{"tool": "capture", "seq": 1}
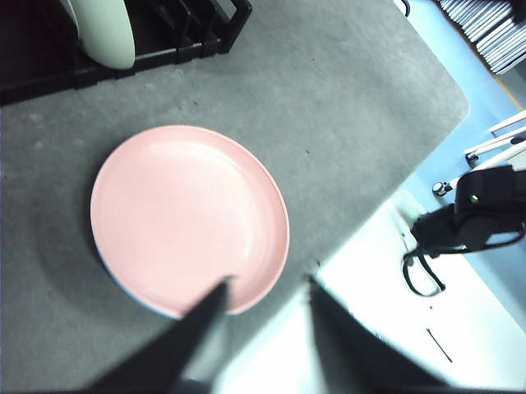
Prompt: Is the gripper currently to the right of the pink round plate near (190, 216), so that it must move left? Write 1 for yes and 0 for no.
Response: 1

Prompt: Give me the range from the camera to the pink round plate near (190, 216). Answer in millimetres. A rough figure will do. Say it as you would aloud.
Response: three hundred ninety millimetres

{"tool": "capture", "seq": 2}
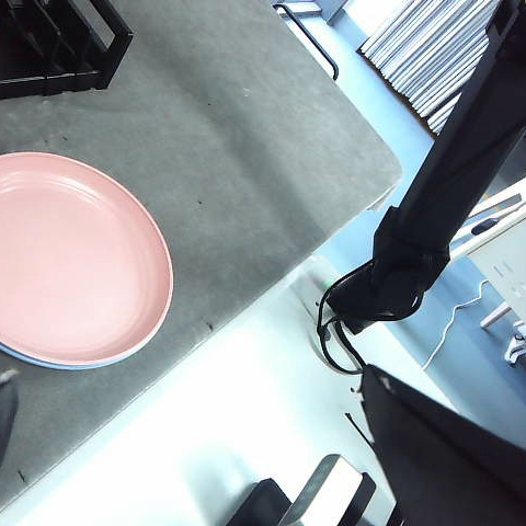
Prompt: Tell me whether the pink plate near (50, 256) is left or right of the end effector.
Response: left

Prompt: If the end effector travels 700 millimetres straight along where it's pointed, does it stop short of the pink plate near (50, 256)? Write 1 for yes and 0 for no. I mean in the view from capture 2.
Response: 0

